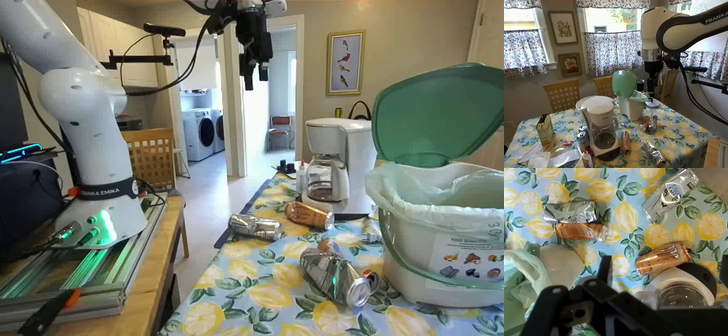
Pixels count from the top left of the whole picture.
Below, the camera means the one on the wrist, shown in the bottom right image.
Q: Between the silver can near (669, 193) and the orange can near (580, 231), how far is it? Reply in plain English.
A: About 11.1 in.
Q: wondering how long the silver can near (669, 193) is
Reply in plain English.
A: Around 5.9 in long.
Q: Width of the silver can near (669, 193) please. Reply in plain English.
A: About 2.4 in across.
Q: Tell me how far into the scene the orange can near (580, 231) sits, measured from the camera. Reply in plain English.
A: About 23.8 in from the camera.
